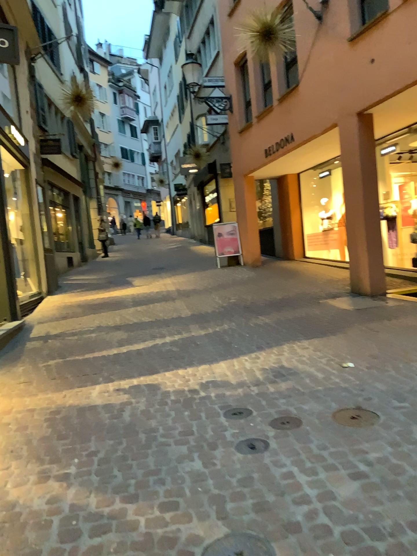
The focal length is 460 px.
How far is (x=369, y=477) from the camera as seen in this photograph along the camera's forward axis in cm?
217

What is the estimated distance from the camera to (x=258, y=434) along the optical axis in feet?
8.89

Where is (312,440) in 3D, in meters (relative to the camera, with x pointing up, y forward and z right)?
(-0.94, 2.57, 0.59)

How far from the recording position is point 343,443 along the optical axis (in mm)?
2520

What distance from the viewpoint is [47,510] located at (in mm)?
2104

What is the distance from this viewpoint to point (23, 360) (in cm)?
468

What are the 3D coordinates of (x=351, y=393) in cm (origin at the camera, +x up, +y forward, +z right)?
(-84, 320, 100)

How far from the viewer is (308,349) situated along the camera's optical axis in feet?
14.0

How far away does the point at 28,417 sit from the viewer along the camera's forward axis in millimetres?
3213

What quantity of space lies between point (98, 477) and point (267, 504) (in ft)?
2.88

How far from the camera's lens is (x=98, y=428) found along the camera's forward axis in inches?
116

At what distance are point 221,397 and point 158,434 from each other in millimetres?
676

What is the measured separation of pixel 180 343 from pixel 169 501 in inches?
109

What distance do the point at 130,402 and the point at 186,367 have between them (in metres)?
0.83

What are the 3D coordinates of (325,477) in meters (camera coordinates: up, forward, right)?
(-0.99, 2.21, 0.57)

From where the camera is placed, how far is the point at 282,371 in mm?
3766
